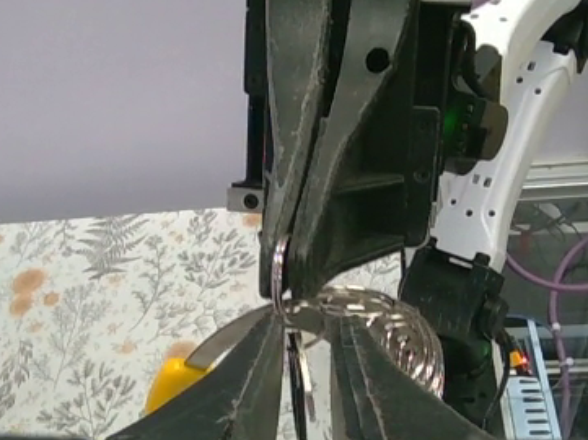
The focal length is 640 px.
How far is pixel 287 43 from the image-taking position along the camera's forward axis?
0.203 metres

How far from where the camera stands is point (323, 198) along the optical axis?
6.57 inches

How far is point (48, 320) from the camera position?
764mm

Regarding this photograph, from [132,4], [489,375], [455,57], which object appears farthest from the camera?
[132,4]

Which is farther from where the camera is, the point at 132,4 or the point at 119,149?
the point at 119,149

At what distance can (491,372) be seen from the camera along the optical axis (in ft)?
1.942

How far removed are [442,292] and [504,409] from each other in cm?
14.9

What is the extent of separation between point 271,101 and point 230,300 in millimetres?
565

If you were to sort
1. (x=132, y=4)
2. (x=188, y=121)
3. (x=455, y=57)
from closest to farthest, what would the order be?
1. (x=455, y=57)
2. (x=132, y=4)
3. (x=188, y=121)

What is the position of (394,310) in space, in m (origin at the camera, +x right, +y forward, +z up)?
(0.028, 0.172, -0.025)

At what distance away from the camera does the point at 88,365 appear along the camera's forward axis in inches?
27.63

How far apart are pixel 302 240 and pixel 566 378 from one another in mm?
523

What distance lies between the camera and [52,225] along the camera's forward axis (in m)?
0.904

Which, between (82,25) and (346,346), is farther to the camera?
(82,25)

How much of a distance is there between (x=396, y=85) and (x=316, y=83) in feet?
0.109

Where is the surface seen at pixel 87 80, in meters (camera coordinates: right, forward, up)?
(-0.261, 0.819, 0.175)

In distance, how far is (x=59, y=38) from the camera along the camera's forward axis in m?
0.784

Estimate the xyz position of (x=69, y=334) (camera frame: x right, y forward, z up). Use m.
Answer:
(-0.261, 0.742, -0.135)

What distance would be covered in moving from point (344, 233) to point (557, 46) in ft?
1.337

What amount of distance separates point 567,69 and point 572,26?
3.3 centimetres

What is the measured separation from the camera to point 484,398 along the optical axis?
22.55 inches

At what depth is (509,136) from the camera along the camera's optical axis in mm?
518

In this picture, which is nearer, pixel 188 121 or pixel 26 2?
pixel 26 2
